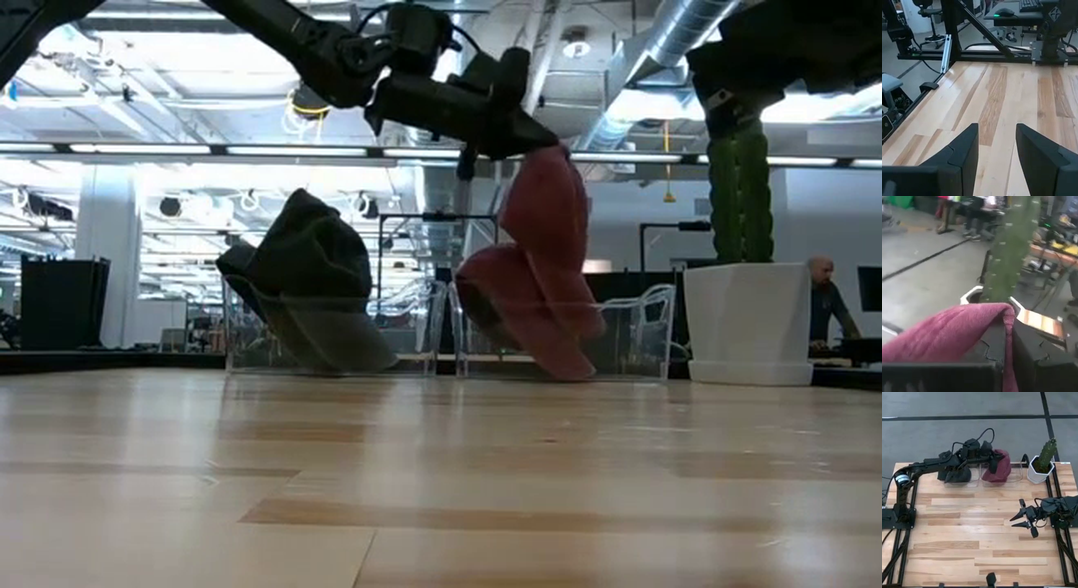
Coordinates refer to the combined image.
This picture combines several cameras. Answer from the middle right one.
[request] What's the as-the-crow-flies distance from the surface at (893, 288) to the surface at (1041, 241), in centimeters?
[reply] 167
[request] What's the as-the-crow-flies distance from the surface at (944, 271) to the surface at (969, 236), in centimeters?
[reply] 209
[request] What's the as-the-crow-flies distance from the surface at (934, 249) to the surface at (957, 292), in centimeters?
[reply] 142
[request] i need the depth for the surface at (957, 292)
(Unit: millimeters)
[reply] 2250
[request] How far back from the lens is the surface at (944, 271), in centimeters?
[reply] 265
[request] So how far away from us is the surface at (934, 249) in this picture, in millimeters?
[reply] 3289
